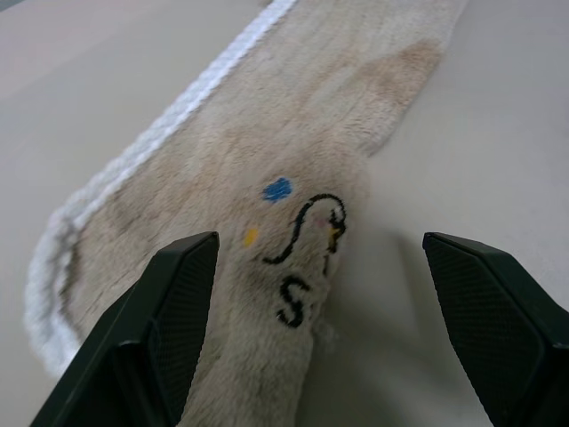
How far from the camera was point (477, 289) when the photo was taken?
0.075m

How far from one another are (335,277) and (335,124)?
0.059 metres

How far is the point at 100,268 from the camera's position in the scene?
4.37 inches

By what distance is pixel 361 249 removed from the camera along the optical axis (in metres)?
0.117

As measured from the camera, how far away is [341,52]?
6.22 inches

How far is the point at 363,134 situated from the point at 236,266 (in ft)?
0.224

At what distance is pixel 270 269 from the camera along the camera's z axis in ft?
0.344

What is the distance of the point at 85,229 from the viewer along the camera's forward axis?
12.0cm

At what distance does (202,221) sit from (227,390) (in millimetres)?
54

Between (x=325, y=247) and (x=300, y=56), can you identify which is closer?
(x=325, y=247)

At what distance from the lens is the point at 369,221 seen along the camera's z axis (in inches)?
4.79

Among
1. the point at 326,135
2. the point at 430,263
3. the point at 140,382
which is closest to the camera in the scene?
the point at 140,382

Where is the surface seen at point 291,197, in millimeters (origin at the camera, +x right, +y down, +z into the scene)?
(2, -6, 118)

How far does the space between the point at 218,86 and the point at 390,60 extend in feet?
0.253

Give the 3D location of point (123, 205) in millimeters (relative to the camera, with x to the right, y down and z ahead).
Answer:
(-58, -3, 126)

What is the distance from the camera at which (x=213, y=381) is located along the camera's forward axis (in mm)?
90

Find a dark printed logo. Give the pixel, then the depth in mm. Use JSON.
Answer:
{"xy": [297, 230], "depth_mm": 111}

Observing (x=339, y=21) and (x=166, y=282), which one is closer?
(x=166, y=282)
